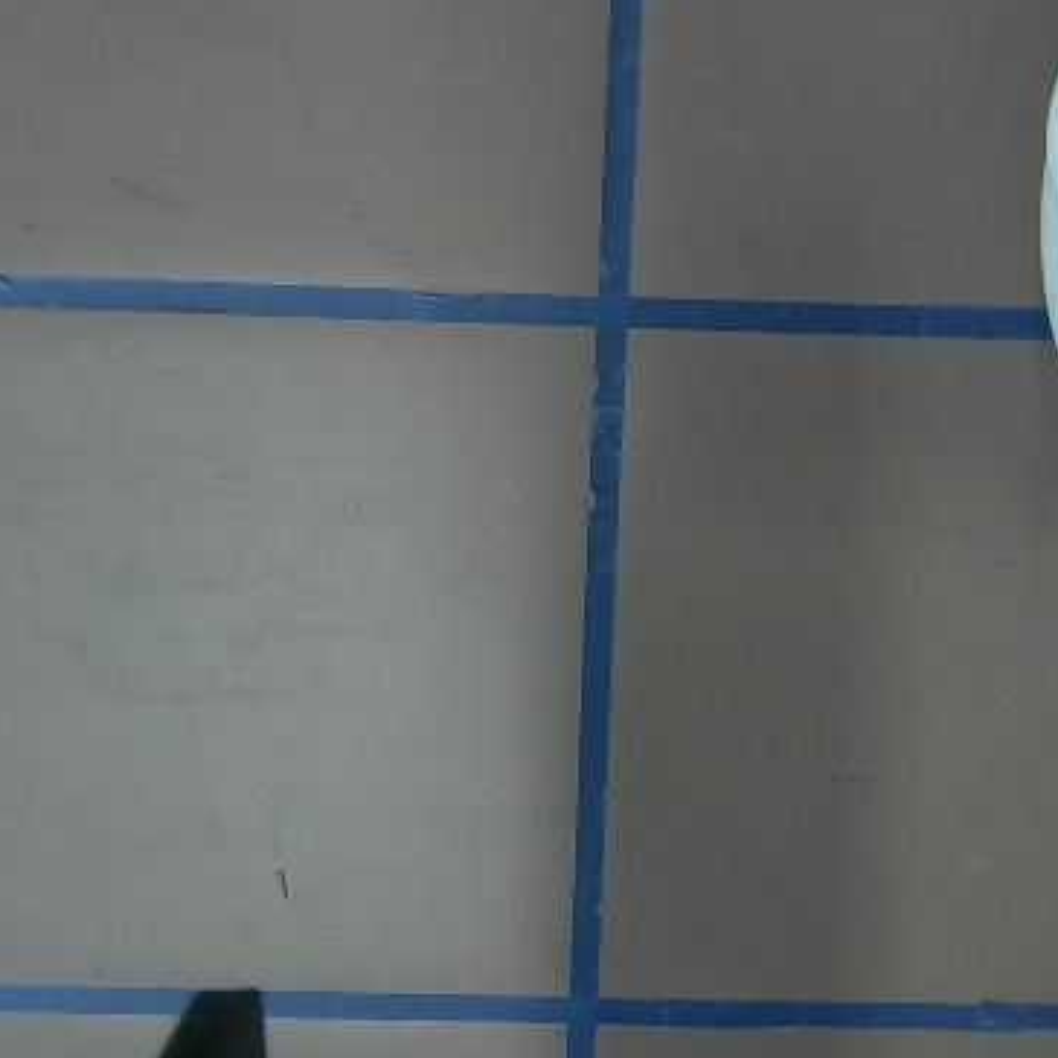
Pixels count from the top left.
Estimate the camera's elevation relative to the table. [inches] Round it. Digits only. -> 17
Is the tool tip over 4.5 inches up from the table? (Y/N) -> Y
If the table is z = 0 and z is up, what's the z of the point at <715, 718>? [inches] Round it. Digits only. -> 0
